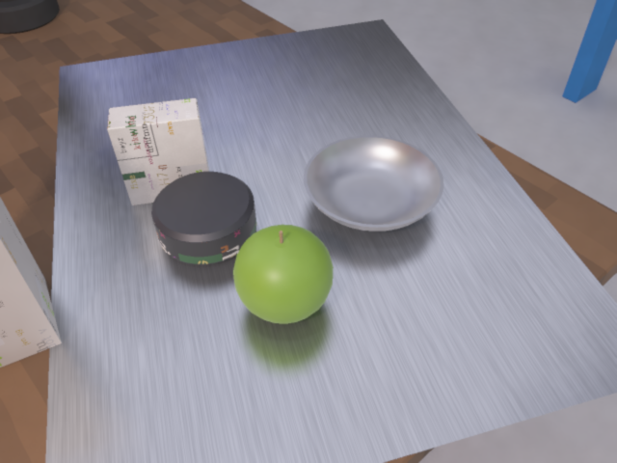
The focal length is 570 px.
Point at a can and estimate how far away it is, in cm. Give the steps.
Pixel: (204, 217)
Opposite edges: (152, 217), (255, 217)
Span in pixels = 255 - 152 = 103 px
True span ~ 8.3 cm
Depth = focal length * true span / span in pixels = 570 * 8.3 / 103 = 45.9 cm
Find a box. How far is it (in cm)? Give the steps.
Pixel: (156, 145)
Opposite edges: (116, 158), (204, 142)
Span in pixels = sqrt((204 - 116)**2 + (158 - 142)**2) = 89 px
True span ~ 7.4 cm
Depth = focal length * true span / span in pixels = 570 * 7.4 / 89 = 47.4 cm
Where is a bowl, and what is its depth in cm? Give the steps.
Pixel: (373, 182)
Opposite edges: (304, 183), (442, 183)
Span in pixels = 442 - 304 = 138 px
True span ~ 12.1 cm
Depth = focal length * true span / span in pixels = 570 * 12.1 / 138 = 50.0 cm
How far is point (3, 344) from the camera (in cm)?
39.1
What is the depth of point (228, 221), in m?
0.45
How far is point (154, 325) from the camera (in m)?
0.43
